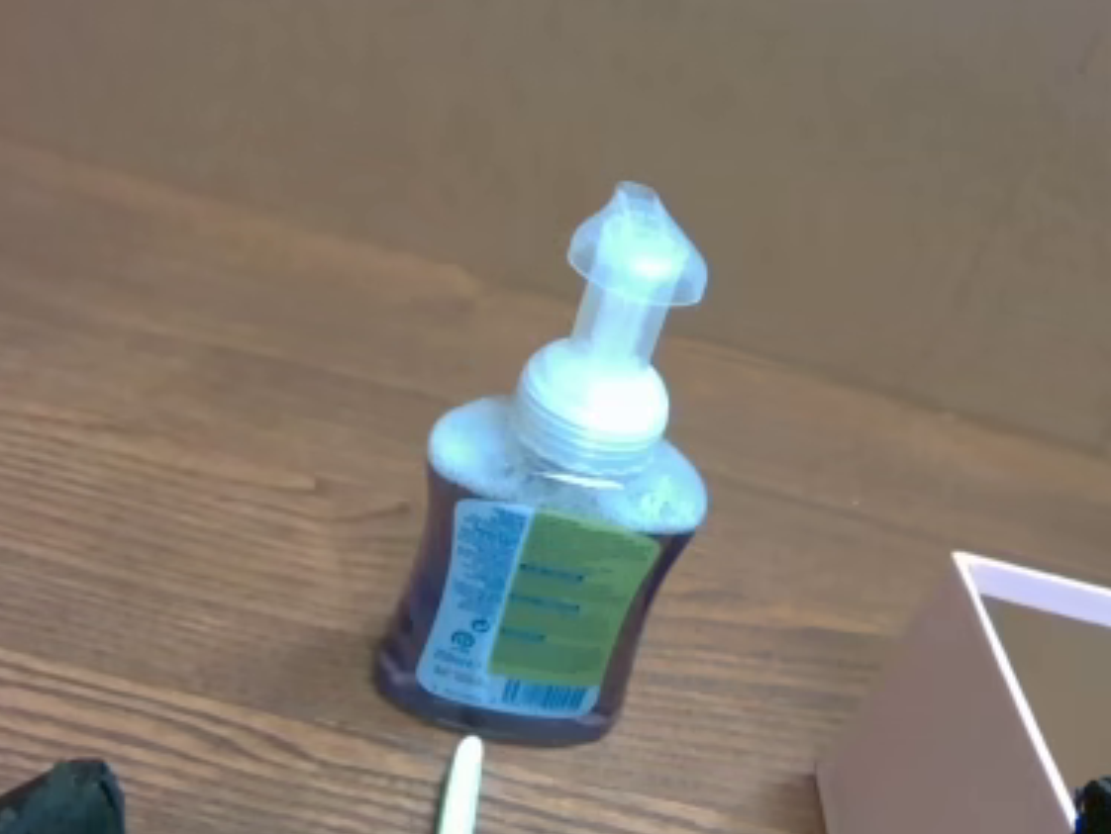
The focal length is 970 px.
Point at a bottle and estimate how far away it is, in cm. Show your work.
Location: (562, 485)
Endpoints: (434, 429), (706, 494)
Apparent size = √((706 - 434)² + (494 - 429)²) = 280 px
Physical size ≈ 8.0 cm
Distance from the camera = focal length × physical size / apparent size = 970 × 8.0 / 280 = 27.7 cm
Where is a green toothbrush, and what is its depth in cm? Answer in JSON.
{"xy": [464, 773], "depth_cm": 28.4}
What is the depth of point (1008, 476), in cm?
58.8
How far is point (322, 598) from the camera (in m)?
0.339
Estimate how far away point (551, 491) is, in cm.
25.6
